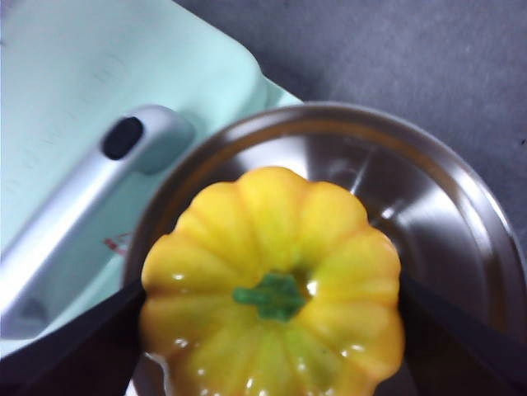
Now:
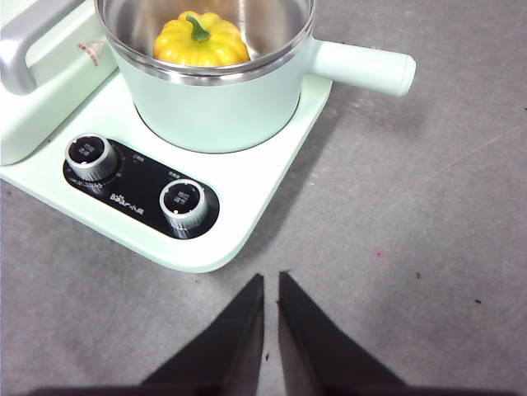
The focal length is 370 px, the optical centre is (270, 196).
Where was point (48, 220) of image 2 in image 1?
out of view
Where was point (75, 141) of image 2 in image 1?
out of view
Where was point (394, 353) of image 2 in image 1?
out of view
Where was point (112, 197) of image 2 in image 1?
out of view
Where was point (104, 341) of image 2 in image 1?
out of view
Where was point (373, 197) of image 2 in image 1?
out of view
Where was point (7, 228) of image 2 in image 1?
out of view
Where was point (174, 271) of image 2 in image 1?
out of view
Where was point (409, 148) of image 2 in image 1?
out of view
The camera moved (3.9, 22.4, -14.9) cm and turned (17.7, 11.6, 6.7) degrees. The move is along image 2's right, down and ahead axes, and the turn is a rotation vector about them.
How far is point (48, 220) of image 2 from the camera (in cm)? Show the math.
In image 1: out of view, so can't triangulate
Estimated depth: about 33.7 cm
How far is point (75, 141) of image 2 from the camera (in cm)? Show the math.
In image 1: out of view, so can't triangulate
Estimated depth: about 29.0 cm
